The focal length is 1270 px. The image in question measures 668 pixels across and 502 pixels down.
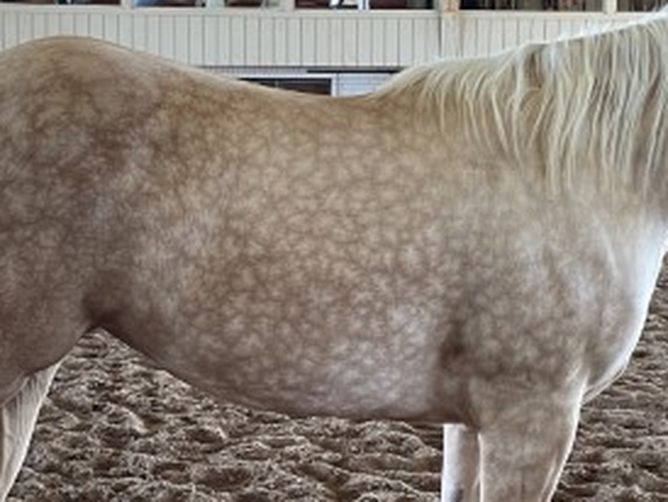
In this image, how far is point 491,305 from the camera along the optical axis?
2366 mm

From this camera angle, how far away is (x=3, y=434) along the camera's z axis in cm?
258

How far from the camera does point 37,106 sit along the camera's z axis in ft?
7.69

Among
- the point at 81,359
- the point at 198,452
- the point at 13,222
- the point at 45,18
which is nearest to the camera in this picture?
the point at 13,222

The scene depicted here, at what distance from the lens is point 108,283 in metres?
2.34

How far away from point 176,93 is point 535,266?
748mm

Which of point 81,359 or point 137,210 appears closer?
point 137,210

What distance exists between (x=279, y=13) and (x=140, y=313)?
14.9m

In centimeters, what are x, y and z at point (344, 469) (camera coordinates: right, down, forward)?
(4, 80, 460)

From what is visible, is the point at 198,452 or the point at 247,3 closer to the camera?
the point at 198,452

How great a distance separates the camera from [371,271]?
235 centimetres

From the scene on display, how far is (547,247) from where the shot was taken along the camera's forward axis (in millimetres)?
2393

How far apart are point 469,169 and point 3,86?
880 mm

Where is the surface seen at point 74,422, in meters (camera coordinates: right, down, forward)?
(-1.06, 0.71, 5.19)

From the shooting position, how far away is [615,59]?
8.40 feet

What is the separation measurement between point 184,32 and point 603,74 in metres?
14.7

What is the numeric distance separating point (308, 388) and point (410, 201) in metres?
0.40

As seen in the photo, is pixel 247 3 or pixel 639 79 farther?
pixel 247 3

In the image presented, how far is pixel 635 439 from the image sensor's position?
499 centimetres

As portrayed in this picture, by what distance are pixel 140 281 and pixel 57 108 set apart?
1.14 feet

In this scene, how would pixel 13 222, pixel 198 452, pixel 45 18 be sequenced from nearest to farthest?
pixel 13 222 → pixel 198 452 → pixel 45 18

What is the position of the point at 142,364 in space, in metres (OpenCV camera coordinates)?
(-0.97, 0.58, 6.44)

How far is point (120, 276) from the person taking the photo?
2.34m
